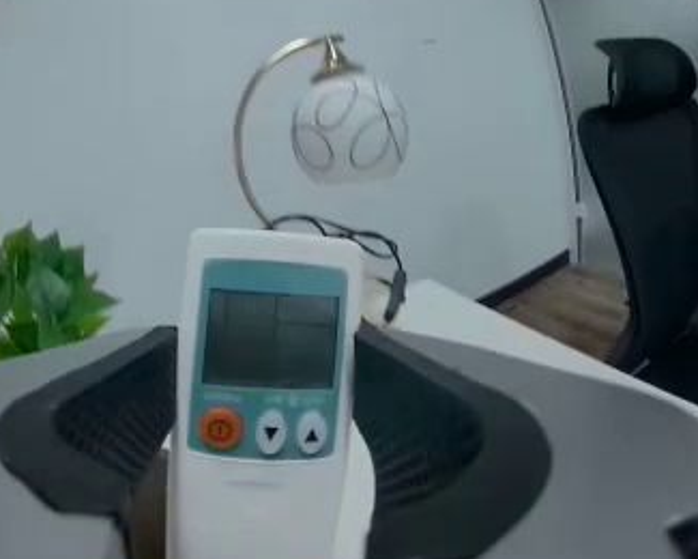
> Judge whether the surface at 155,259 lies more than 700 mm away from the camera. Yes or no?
yes
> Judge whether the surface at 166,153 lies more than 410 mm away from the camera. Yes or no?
yes
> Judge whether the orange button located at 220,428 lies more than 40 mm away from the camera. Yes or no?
yes
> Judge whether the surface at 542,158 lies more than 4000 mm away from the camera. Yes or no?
no
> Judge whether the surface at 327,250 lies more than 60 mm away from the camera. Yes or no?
yes
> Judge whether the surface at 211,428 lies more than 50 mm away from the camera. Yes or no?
yes
